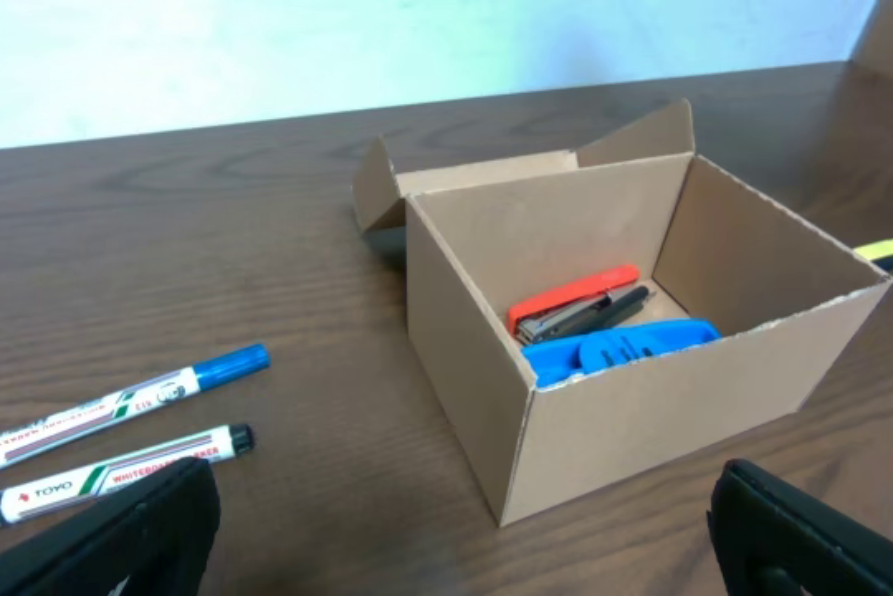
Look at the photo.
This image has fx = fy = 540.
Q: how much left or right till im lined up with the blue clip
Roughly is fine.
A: Probably 71 mm right.
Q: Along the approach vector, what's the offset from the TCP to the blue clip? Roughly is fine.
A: Still 177 mm.
